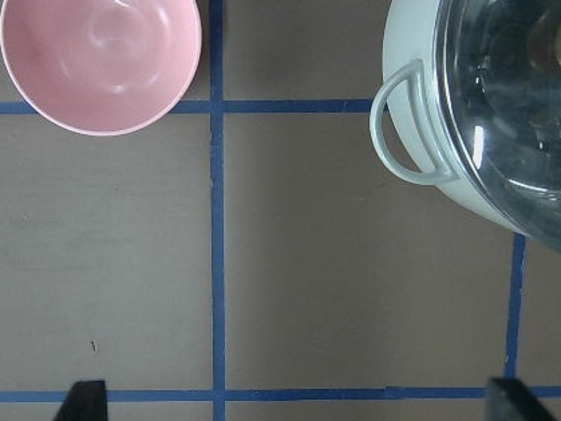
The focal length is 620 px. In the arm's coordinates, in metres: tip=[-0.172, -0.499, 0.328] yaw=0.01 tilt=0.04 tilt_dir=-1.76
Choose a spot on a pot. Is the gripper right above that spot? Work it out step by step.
Pot: at (403, 22)
Spot straight below the gripper: (264, 182)
Gap right in the picture ≈ 0.088 m
Gap up in the picture ≈ 0.116 m
Picture right, in the arm's axes = (cos(yaw), sin(yaw)) = (cos(0.01), sin(0.01)) = (1.000, 0.010)
Picture up, in the arm's axes = (-sin(yaw), cos(yaw)) = (-0.010, 1.000)
Move = gap right × picture right + gap up × picture up = 0.088 × (1.000, 0.010) + 0.116 × (-0.010, 1.000) = (0.087, 0.117) m
Target = tip + move = (-0.172, -0.499) + (0.087, 0.117) = (-0.085, -0.382) m
Length of the move = √(0.087² + 0.117²) = 0.146 m
Lined up (within 0.02 m)? 0.146 ≥ 0.02, so no
